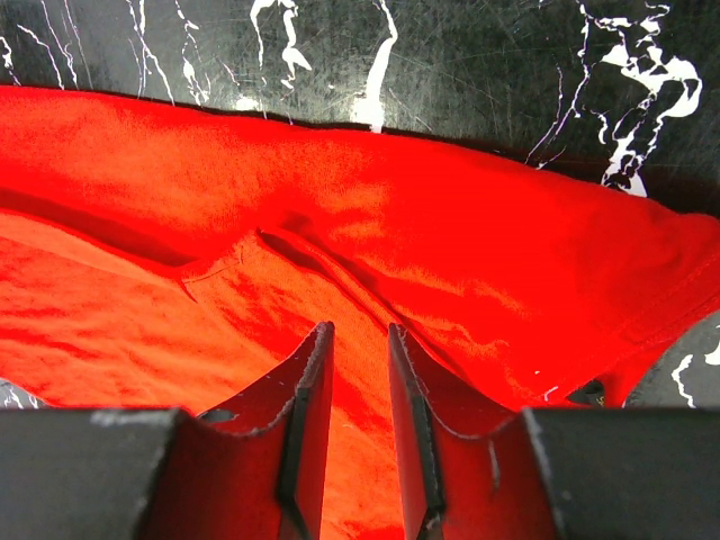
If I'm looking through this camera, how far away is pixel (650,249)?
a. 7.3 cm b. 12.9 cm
b
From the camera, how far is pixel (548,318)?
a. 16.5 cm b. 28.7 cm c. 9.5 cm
a
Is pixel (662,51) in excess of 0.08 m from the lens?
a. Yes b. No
a
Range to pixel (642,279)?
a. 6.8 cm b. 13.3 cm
b
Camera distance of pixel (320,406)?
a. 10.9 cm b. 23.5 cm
a
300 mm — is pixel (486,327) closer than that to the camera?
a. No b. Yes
b
